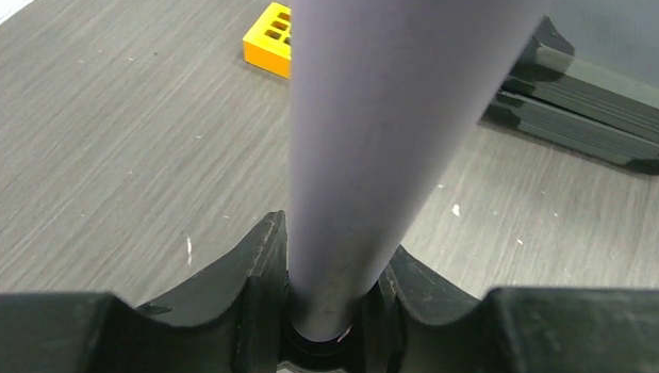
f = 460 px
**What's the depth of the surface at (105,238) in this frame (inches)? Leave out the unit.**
15.4

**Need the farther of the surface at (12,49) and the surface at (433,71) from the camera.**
surface at (12,49)

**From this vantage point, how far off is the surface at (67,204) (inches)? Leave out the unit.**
15.8

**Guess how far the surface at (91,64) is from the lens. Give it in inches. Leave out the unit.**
18.5

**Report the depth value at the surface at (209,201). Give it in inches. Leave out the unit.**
16.2

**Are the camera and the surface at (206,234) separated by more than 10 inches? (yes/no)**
yes

